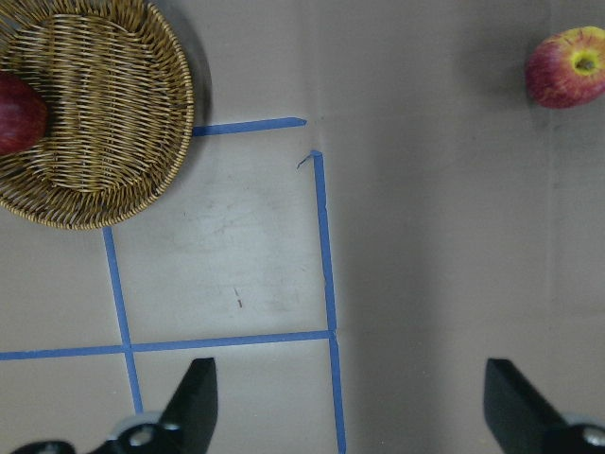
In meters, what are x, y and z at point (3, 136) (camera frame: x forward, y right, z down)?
(0.403, -0.282, -0.083)

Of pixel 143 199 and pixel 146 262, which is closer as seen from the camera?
pixel 143 199

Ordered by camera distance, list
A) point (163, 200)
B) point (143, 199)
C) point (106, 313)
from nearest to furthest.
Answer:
point (143, 199)
point (163, 200)
point (106, 313)

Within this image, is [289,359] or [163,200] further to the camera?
[289,359]

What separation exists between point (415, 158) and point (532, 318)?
0.738ft

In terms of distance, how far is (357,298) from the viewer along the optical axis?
495 mm

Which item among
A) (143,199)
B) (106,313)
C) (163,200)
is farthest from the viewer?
(106,313)

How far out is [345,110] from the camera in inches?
17.77

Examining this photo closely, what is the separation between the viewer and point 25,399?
0.540 metres

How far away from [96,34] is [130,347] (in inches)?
13.55

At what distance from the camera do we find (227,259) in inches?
19.32

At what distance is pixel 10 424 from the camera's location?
54.8 centimetres

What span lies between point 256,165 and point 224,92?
0.263 feet

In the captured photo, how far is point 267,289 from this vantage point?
0.497 metres

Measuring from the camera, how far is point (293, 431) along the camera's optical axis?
536mm

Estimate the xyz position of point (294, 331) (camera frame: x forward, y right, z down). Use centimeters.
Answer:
(50.7, -1.8, 12.0)

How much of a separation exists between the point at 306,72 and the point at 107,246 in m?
0.289

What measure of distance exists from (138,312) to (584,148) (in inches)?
20.28

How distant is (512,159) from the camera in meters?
0.456

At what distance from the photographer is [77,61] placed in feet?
1.470

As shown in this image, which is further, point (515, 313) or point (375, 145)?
point (515, 313)

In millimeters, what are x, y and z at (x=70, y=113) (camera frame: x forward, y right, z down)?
(459, -250, -117)

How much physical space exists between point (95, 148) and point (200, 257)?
0.521 feet
